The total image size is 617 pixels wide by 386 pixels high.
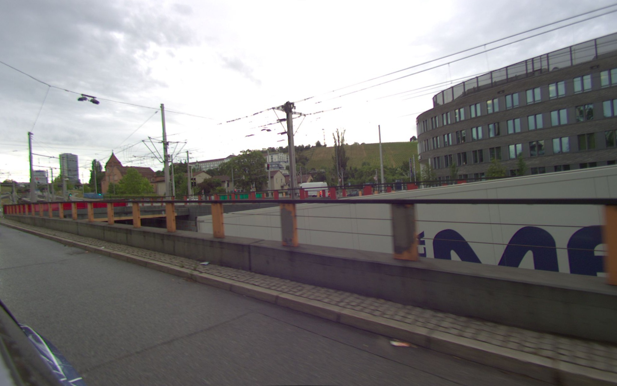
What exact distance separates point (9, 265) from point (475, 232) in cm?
1285

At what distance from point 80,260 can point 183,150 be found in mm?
30062

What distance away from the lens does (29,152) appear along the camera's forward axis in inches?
1504

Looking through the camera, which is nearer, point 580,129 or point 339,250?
point 339,250

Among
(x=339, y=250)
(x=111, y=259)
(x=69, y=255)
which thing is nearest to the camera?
(x=339, y=250)

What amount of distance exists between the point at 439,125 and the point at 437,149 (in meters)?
4.15

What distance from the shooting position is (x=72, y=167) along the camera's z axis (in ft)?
150

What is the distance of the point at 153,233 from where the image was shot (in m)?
28.3

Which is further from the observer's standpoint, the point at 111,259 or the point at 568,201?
the point at 111,259

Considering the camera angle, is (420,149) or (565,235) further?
(420,149)

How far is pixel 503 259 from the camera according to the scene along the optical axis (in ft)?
15.1

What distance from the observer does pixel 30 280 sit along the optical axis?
7.79m

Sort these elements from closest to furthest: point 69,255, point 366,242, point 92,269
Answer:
point 366,242, point 92,269, point 69,255

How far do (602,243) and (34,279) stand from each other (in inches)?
441

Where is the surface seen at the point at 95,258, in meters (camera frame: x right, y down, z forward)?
(-6.33, 1.97, 9.76)

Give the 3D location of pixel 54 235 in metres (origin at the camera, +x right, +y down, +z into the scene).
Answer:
(-11.14, 1.91, 14.35)

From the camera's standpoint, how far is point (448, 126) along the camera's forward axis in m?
55.8

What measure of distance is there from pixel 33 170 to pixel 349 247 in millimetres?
46438

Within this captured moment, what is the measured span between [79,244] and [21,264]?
2048mm

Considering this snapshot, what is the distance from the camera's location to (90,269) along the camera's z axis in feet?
28.5

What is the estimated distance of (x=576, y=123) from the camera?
41.5 metres

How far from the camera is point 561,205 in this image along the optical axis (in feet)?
13.7

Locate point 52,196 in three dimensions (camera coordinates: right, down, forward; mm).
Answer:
(-62168, 1154, 79356)
